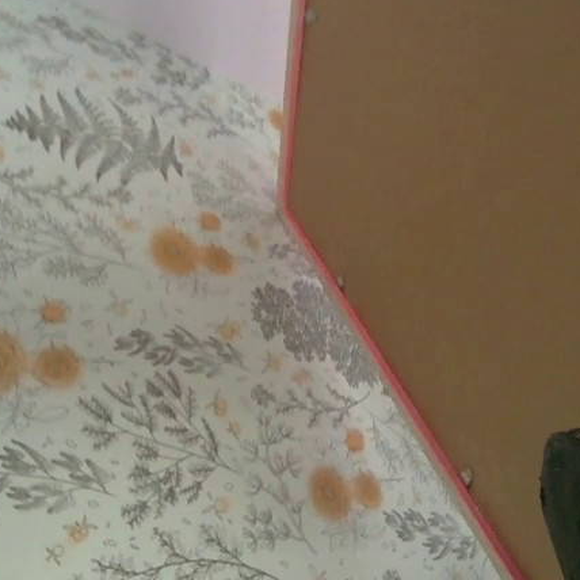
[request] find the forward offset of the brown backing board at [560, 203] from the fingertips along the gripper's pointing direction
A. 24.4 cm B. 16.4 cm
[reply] B. 16.4 cm
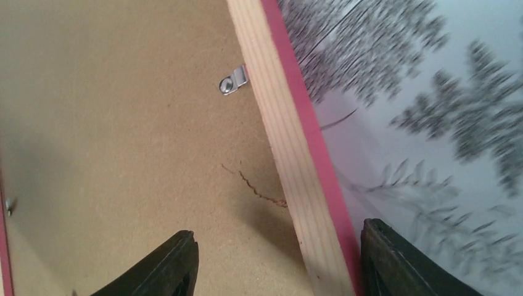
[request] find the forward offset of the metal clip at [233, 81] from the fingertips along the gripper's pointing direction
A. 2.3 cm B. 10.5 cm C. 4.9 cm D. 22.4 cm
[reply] C. 4.9 cm
